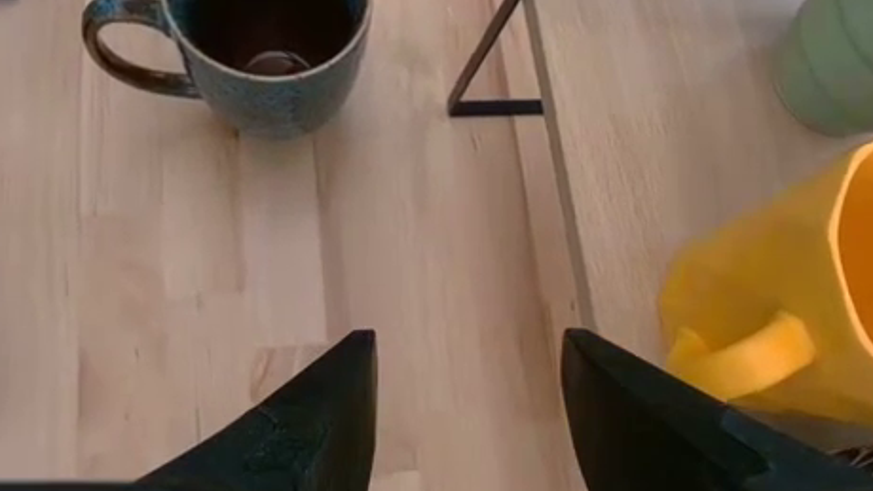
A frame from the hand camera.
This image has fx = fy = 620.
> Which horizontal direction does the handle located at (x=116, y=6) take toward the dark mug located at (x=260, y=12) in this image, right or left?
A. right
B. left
A
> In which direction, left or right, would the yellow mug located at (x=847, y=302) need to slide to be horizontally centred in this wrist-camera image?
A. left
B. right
A
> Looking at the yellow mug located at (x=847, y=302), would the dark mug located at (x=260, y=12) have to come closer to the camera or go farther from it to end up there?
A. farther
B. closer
B
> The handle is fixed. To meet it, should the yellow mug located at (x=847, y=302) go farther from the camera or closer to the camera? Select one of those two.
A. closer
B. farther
B
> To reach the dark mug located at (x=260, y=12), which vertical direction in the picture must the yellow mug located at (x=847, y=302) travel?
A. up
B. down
A
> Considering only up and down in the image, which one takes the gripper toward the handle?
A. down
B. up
B
